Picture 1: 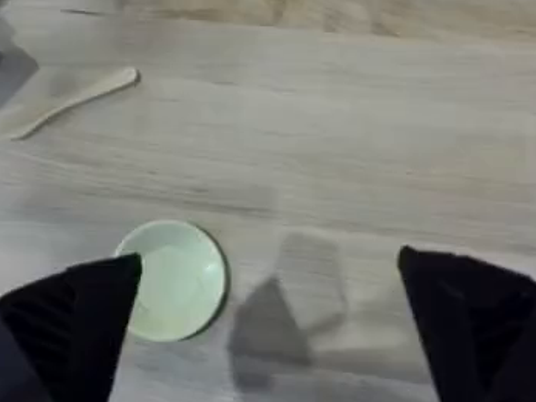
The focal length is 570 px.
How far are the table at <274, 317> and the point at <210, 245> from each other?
about 63 mm

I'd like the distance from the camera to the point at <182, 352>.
about 369 mm

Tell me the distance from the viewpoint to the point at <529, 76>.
about 372 mm

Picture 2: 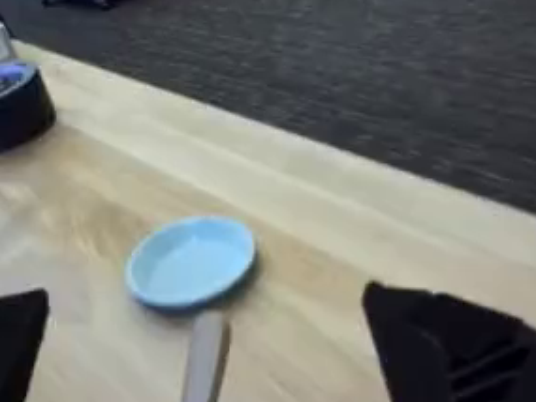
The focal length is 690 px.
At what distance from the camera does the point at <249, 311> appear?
about 376 mm

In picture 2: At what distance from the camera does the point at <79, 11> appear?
about 4026 mm

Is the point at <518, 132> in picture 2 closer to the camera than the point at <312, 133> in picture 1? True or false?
false

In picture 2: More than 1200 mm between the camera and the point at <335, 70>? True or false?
true

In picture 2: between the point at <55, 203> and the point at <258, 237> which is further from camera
the point at <55, 203>

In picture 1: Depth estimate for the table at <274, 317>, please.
about 365 mm

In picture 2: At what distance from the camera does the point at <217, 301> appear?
about 386 mm

